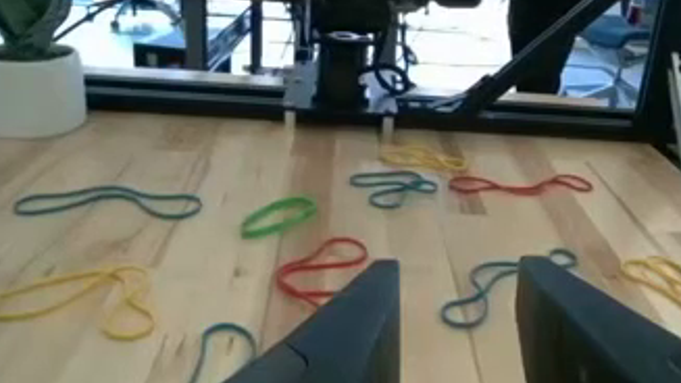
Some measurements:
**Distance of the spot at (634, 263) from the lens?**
I'd say 50.1 cm.

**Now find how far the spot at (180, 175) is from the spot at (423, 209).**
21.7 cm

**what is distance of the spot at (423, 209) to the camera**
Looks like 57.0 cm.

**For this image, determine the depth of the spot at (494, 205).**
It's 58.6 cm away.

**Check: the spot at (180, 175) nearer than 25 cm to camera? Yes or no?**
no

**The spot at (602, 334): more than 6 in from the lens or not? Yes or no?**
no

